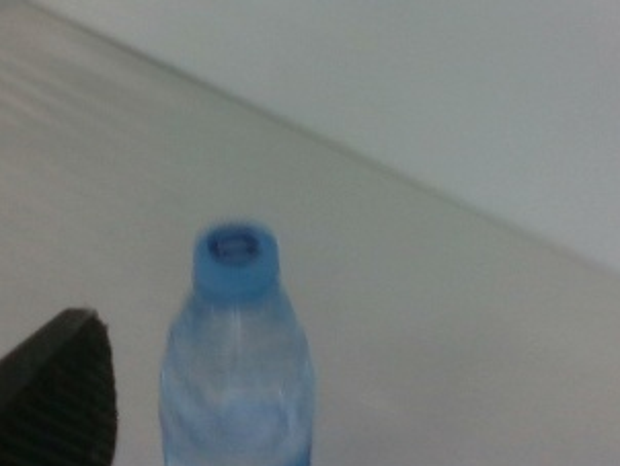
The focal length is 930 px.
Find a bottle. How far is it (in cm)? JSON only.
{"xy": [237, 366], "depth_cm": 35.8}
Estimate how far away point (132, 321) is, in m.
0.52
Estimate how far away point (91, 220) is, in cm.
59.0
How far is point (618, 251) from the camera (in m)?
0.58
